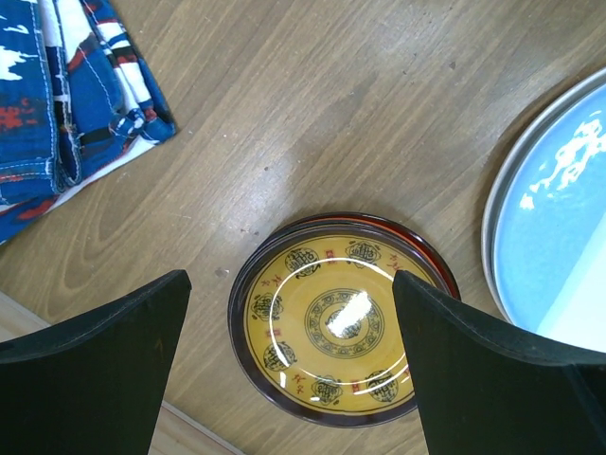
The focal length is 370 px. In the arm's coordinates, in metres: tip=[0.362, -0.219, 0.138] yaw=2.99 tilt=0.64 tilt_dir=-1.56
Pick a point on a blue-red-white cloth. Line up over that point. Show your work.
Blue-red-white cloth: at (82, 104)
Spot straight below the gripper: (311, 230)
Offset right in the image ≈ -0.158 m
Offset up in the image ≈ 0.078 m
Image right, in the arm's axes = (cos(yaw), sin(yaw)) = (cos(2.99), sin(2.99)) = (-0.989, 0.151)
Image up, in the arm's axes = (-sin(yaw), cos(yaw)) = (-0.151, -0.989)
Move = offset right × image right + offset up × image up = -0.158 × (-0.989, 0.151) + 0.078 × (-0.151, -0.989) = (0.144, -0.101) m
Goal = tip + move = (0.362, -0.219) + (0.144, -0.101) = (0.506, -0.320) m
Length of the move = √(0.144² + (-0.101)²) = 0.176 m
Lined up already (within 0.02 m)? 0.176 ≥ 0.02, so no
